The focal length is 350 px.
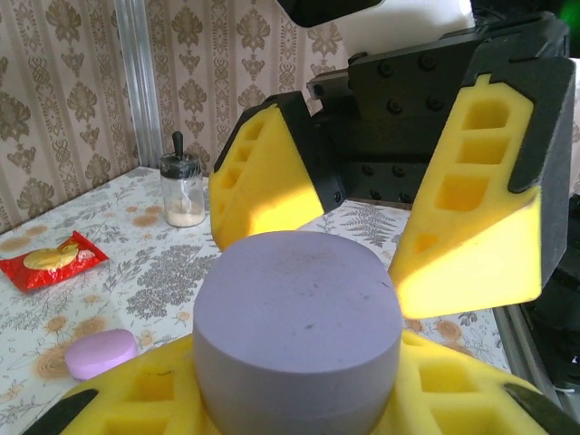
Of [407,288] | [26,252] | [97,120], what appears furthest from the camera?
[97,120]

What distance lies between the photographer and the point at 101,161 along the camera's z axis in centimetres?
72.3

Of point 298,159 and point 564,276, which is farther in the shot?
point 564,276

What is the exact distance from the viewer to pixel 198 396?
60 millimetres

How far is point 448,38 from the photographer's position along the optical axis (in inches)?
4.84

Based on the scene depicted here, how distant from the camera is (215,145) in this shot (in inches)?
31.41

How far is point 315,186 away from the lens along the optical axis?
16.8cm

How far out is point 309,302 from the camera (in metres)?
0.061

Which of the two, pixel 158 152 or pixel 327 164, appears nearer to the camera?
pixel 327 164

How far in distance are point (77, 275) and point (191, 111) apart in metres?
0.449

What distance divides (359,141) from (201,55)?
66.4 centimetres

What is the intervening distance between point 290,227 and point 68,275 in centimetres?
41.2

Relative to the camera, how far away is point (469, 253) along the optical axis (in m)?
0.077

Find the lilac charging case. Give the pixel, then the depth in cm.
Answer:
(299, 316), 5.8 cm

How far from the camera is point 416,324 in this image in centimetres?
40.9

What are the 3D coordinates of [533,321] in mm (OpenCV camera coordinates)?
(282, 121, 410)

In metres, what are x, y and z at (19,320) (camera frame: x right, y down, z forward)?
(-0.302, 0.113, 0.386)

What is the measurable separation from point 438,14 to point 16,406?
1.351 feet
